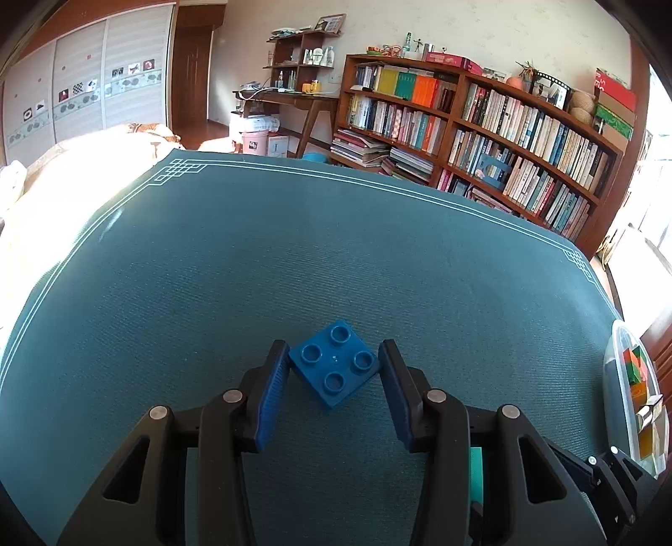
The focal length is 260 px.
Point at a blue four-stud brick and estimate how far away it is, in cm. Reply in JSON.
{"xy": [334, 368], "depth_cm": 10.7}
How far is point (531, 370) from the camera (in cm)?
14.6
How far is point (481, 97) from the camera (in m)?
0.834
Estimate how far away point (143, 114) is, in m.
1.868
